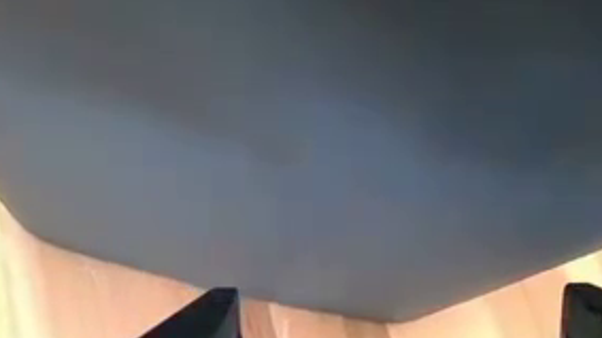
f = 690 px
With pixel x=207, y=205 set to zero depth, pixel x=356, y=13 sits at -8.1 centimetres.
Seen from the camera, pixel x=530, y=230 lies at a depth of 14.9 centimetres.
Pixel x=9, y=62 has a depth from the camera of 12.7 centimetres.
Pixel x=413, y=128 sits 11.8 centimetres from the camera.
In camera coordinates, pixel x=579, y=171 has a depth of 12.0 centimetres.
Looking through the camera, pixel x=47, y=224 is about 22.8 centimetres away.
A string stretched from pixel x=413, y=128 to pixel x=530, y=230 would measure 4.9 centimetres.
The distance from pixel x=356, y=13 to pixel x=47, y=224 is 16.6 centimetres.
